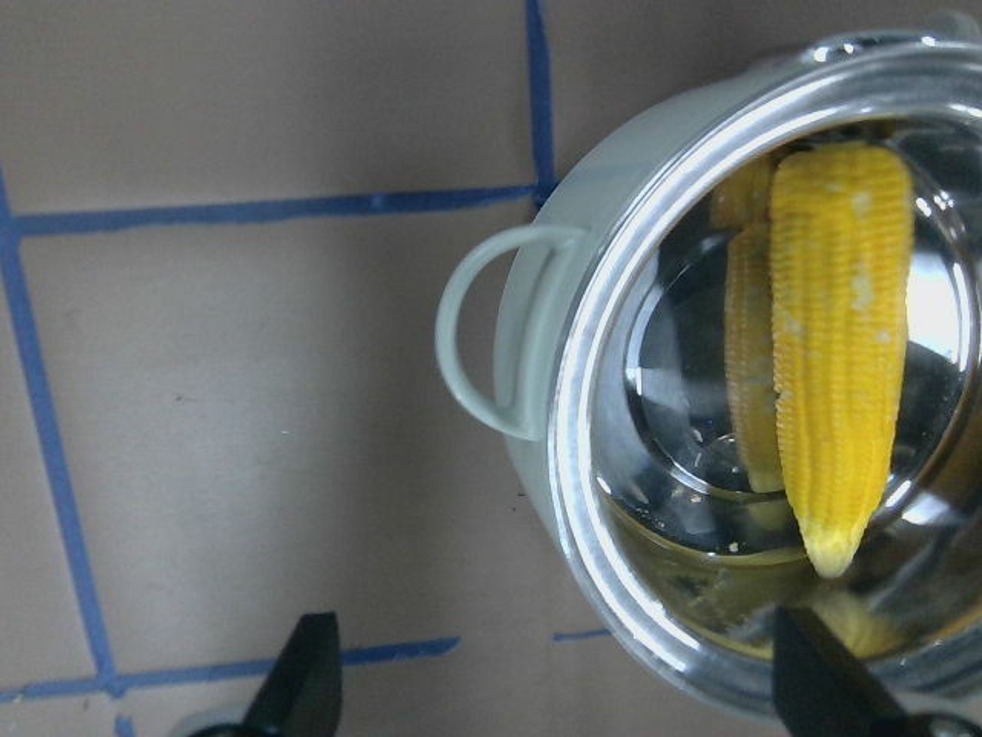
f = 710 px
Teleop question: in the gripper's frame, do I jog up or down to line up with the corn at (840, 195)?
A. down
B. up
B.

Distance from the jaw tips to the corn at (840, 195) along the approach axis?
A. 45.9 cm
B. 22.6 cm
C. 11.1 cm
C.

